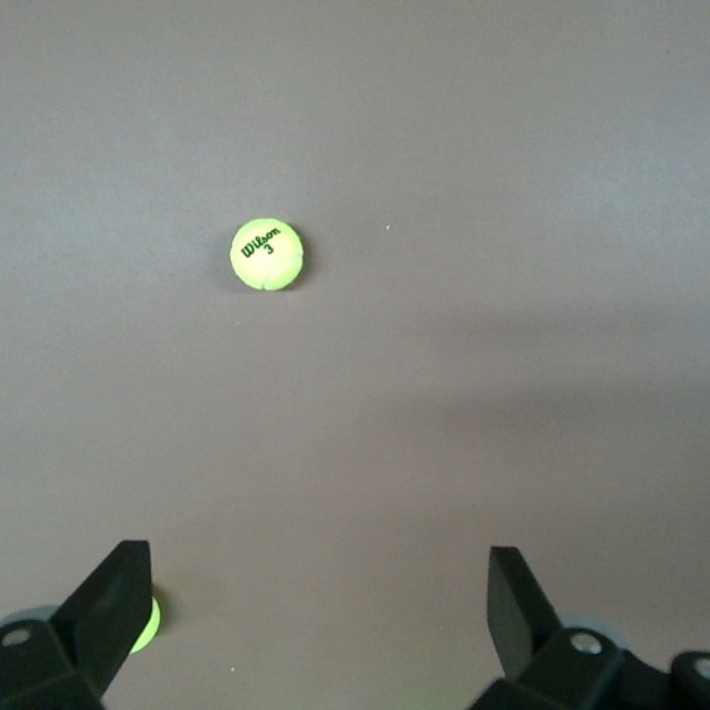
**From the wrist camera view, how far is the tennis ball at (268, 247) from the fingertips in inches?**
16 inches

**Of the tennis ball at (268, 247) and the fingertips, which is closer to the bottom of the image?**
the fingertips

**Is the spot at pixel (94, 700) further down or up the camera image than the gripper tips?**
down

